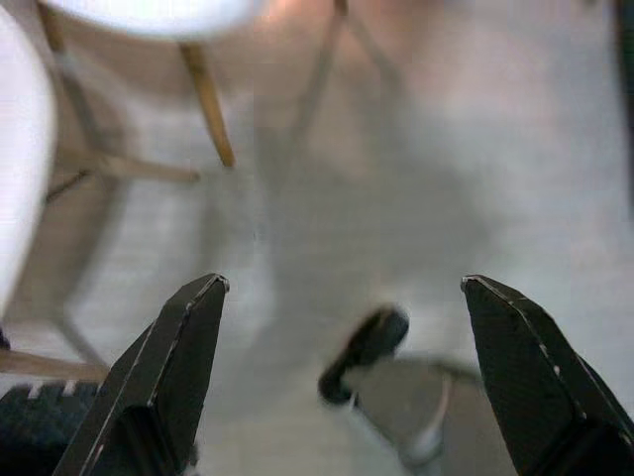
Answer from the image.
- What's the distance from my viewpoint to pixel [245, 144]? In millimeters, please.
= 700
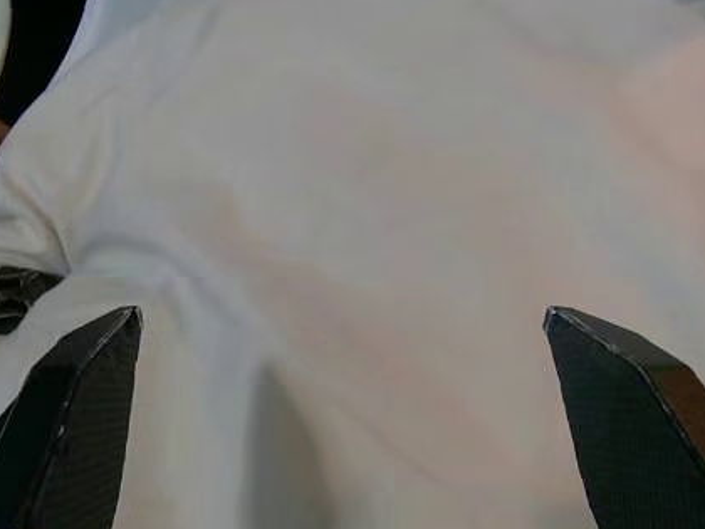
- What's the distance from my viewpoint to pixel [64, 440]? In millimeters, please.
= 76
